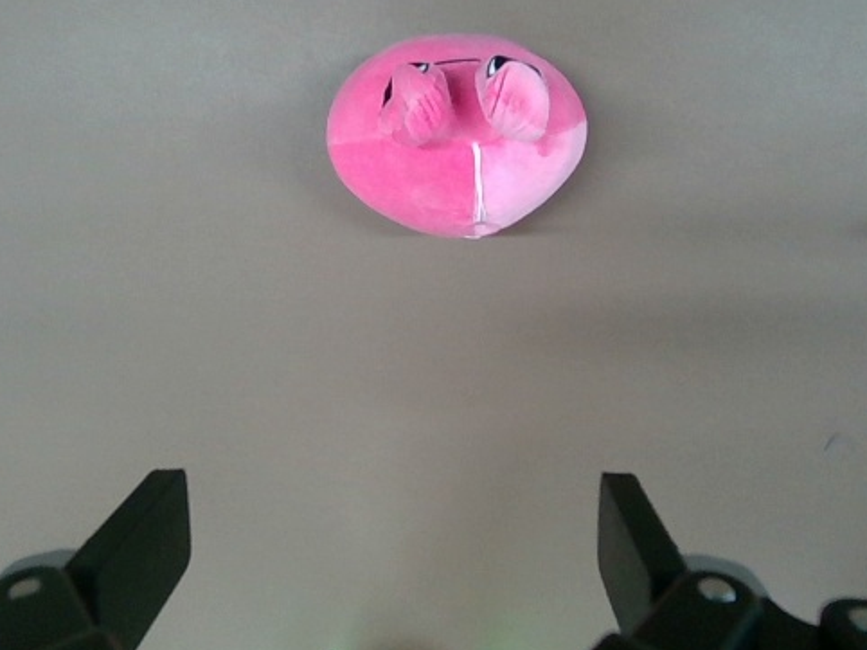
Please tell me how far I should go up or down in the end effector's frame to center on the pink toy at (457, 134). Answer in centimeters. It's 11 cm up.
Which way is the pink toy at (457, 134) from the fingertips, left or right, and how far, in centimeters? Roughly 2 cm right.
